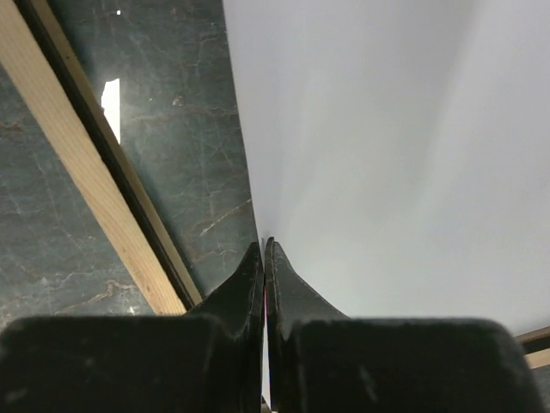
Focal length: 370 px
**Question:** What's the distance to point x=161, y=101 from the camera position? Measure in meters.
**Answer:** 0.157 m

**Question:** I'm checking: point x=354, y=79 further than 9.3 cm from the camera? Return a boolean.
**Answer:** true

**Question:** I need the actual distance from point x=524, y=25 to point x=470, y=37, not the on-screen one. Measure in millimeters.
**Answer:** 23 mm

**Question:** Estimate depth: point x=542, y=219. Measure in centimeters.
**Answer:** 20.0 cm

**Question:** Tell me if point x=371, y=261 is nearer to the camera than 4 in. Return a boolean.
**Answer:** false

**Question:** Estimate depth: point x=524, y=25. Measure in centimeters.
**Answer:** 15.5 cm

